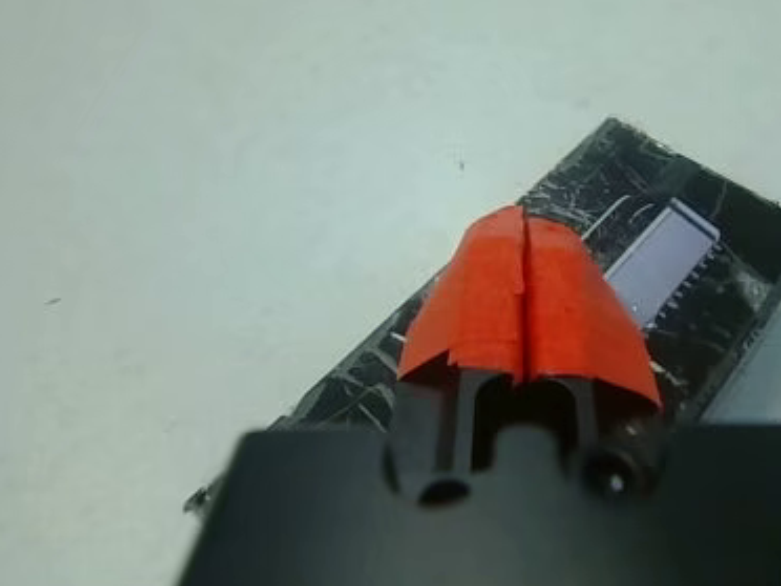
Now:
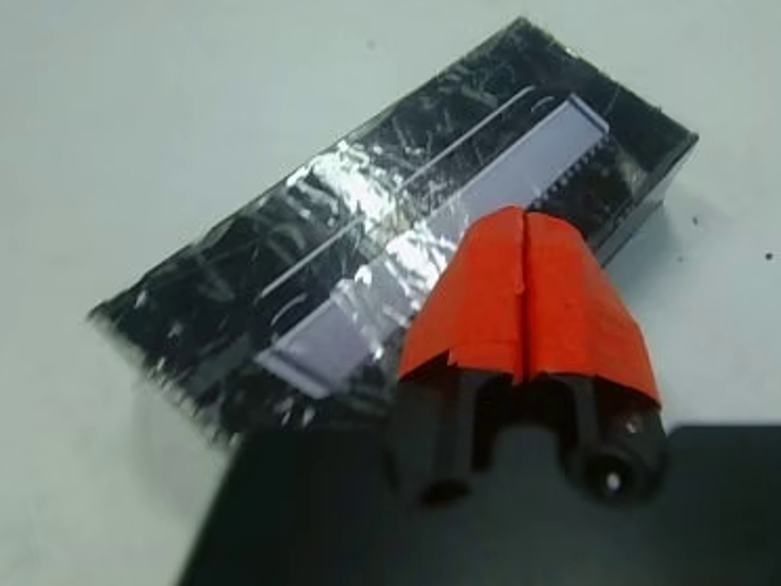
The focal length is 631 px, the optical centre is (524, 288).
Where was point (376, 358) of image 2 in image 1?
hidden
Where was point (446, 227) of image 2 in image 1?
hidden
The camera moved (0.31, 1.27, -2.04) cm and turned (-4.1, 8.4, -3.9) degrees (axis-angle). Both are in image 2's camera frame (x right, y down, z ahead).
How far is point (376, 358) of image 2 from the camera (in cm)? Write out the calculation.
Match in image 1: hidden, so can't triangulate
Depth ≈ 10.2 cm
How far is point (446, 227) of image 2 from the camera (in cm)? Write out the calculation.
Match in image 1: hidden, so can't triangulate
Depth ≈ 11.7 cm
